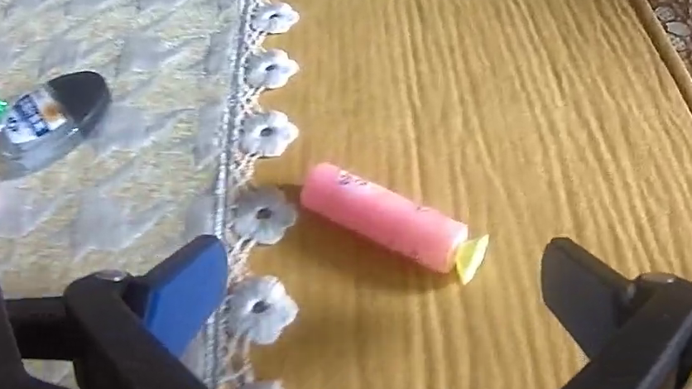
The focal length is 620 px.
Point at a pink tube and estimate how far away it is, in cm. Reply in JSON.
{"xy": [420, 233], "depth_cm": 17.9}
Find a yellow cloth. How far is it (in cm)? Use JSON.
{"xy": [480, 50], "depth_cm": 25.4}
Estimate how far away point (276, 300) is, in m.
0.18
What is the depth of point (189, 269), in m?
0.11
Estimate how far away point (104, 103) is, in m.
0.23
